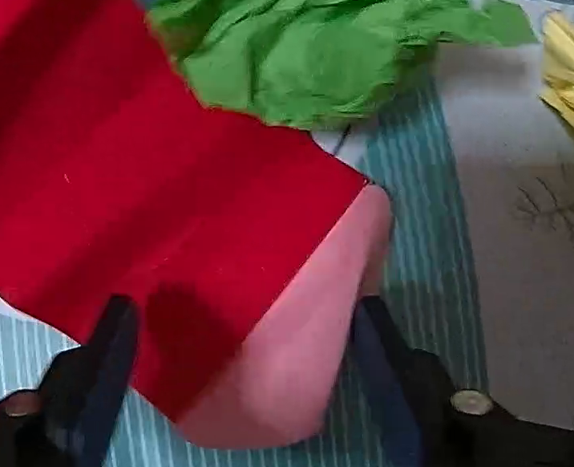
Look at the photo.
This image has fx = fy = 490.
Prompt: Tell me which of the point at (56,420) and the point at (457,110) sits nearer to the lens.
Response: The point at (56,420)

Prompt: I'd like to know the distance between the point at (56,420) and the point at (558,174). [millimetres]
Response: 197 mm

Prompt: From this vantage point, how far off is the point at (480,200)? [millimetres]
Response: 179 mm

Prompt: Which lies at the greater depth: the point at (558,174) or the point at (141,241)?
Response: The point at (558,174)

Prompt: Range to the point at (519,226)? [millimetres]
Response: 179 mm

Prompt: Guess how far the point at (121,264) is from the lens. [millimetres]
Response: 146 mm

